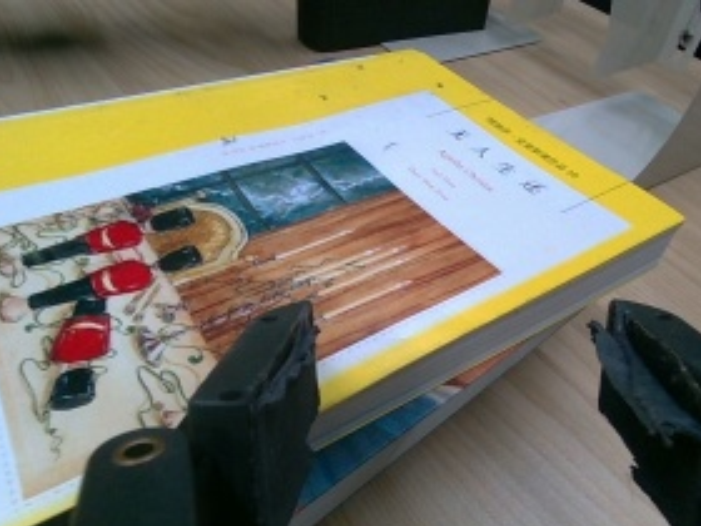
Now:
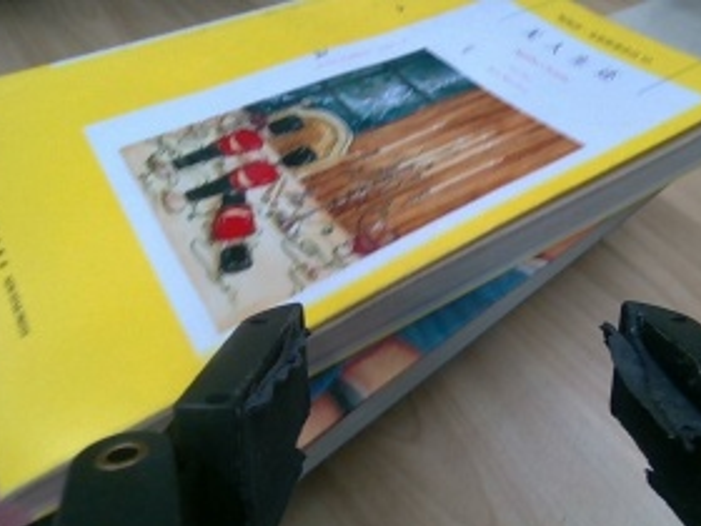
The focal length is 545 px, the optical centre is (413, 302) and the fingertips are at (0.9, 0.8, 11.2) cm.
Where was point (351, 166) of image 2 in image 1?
[240, 275]
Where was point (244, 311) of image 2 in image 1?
[65, 466]
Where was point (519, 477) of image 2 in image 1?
out of view
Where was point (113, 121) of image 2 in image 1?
out of view
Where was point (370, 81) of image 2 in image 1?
[278, 174]
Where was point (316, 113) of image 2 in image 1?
[210, 208]
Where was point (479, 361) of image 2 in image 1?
[389, 487]
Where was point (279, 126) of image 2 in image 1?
[164, 220]
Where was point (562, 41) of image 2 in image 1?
[488, 145]
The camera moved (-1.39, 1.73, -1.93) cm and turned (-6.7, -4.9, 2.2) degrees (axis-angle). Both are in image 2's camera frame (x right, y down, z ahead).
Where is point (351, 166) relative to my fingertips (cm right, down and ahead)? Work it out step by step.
Match in image 1: (240, 275)
Lens distortion: small
With the camera's turn undone = (240, 275) rotated by (6.7, 4.9, -2.2) degrees = (286, 218)
Parallax in x = 286 − 351 = -65 px
Pixels from centre = 286 − 413 = -127 px
Depth = (focal length × move right − pixels from centre × move ahead) / parallax = (545 × (-1.39) − (-127) × (-1.93)) / (-65) = (-757.55 − 245.11) / (-65) = -1002.66 / (-65) = 15.4 cm
Right of the camera = (x − centre x) × depth / focal length = (351 − 413) × 15.4 / 545 = -1.8 cm
Down from the camera = (y − centre y) × depth / focal length = (166 − 302) × 15.4 / 545 = -3.8 cm
Offset = (right, down, depth) − fingertips = (-1.8, -3.8, 15.4) − (0.9, 0.8, 11.2) = (-2.7, -4.6, 4.2) cm
Between the fingers? no
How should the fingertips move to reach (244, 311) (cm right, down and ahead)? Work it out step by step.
Match in image 1: (65, 466)
Lens distortion: small
With the camera's turn undone = (65, 466) rotated by (6.7, 4.9, -2.2) degrees = (141, 404)
Parallax in x = 141 − 244 = -103 px
Pixels from centre = 141 − 413 = -272 px
Depth = (focal length × move right − pixels from centre × move ahead) / parallax = (545 × (-1.39) − (-272) × (-1.93)) / (-103) = (-757.55 − 524.96) / (-103) = -1282.51 / (-103) = 12.5 cm
Right of the camera = (x − centre x) × depth / focal length = (244 − 413) × 12.5 / 545 = -3.9 cm
Down from the camera = (y − centre y) × depth / focal length = (311 − 302) × 12.5 / 545 = 0.2 cm
Offset = (right, down, depth) − fingertips = (-3.9, 0.2, 12.5) − (0.9, 0.8, 11.2) = (-4.8, -0.6, 1.3) cm
Between the fingers? maybe
